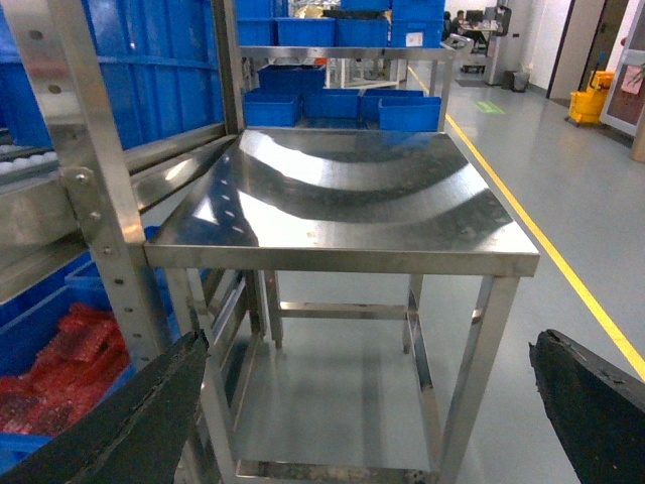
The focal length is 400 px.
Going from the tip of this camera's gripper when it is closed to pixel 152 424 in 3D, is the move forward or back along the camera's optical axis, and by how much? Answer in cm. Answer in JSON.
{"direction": "back", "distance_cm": 2.8}

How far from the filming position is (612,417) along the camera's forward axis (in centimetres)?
7.5

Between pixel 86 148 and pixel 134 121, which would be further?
pixel 134 121

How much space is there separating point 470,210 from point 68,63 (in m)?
0.560

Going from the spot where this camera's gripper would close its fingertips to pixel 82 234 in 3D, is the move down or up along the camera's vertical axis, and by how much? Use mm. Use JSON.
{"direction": "up", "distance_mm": 45}

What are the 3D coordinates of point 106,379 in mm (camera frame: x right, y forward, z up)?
(-465, 843, -268)

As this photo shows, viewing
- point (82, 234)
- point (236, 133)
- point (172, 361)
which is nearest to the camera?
point (172, 361)

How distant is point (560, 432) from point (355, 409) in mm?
1241

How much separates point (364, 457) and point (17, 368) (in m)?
0.864

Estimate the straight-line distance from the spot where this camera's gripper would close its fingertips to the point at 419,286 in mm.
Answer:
1224

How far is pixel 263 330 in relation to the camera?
145.0 centimetres

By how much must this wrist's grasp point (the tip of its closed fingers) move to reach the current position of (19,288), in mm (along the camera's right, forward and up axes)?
(-324, 309, -15)

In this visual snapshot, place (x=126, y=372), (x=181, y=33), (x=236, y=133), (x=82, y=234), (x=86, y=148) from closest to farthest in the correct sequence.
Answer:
(x=86, y=148), (x=82, y=234), (x=126, y=372), (x=181, y=33), (x=236, y=133)

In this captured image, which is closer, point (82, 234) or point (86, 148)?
point (86, 148)

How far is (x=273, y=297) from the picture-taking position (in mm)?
1327

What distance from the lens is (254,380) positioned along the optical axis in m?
1.356

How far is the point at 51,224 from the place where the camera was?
445mm

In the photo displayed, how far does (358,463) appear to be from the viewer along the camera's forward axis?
3.583ft

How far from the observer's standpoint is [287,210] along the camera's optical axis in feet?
2.157

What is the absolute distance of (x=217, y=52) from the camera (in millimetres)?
976

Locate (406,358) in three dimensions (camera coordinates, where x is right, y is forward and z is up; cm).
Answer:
(27.4, 142.5, -37.7)

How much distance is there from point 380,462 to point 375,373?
1.037 ft

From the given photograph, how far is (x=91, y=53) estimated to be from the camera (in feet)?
1.377

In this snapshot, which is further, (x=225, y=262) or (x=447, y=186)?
(x=447, y=186)

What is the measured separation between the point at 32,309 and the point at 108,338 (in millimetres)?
181

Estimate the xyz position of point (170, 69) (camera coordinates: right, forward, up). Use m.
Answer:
(-0.330, 0.843, 0.383)

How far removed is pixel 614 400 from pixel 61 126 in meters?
0.511
